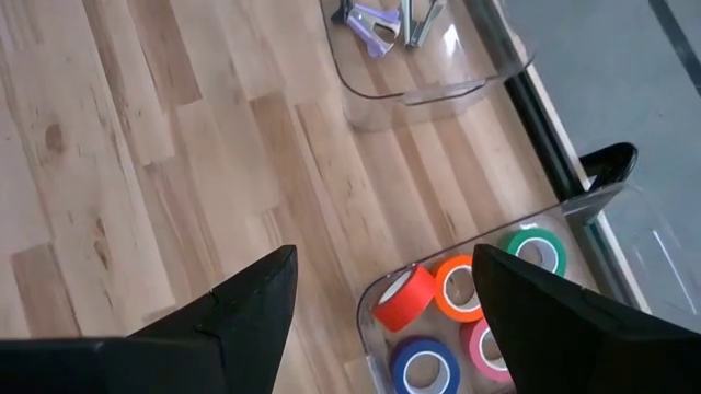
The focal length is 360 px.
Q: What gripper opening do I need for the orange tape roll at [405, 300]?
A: 0.035 m
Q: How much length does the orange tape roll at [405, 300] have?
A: 0.058 m
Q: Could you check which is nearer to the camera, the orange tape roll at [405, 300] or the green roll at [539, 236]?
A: The orange tape roll
